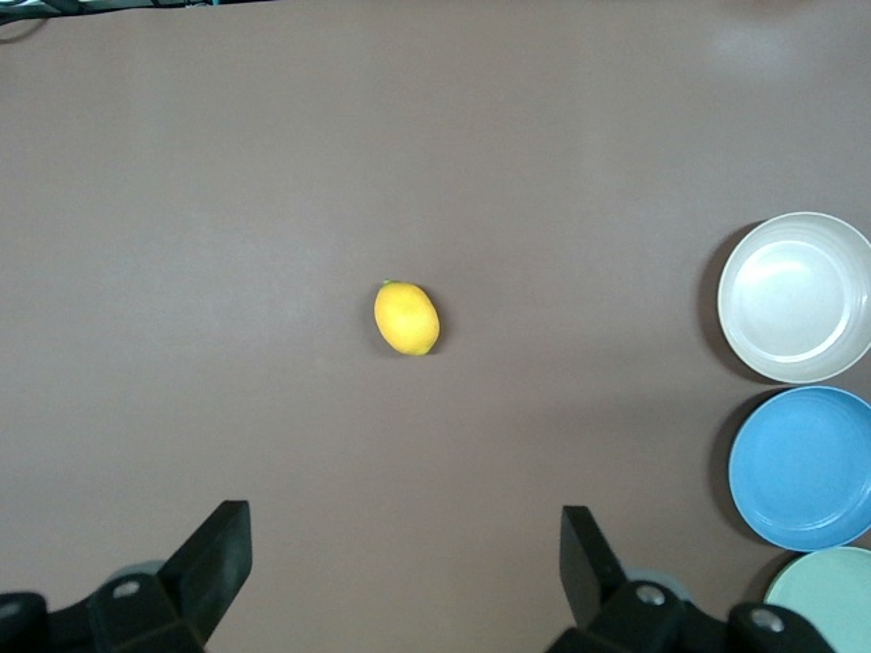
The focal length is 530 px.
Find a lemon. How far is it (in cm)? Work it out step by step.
Position in the image: (406, 319)
Edge pixels: (406, 283), (406, 354)
Span in pixels = 354 - 283 = 71 px
True span: about 7.8 cm
Depth = focal length * true span / span in pixels = 530 * 7.8 / 71 = 58.2 cm
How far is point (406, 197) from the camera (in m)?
0.62
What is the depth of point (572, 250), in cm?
62.5
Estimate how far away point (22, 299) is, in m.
0.61
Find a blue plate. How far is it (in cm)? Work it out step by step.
Position in the image: (799, 463)
Edge pixels: (800, 388), (800, 550)
Span in pixels = 550 - 388 = 162 px
True span: about 19.7 cm
Depth = focal length * true span / span in pixels = 530 * 19.7 / 162 = 64.5 cm
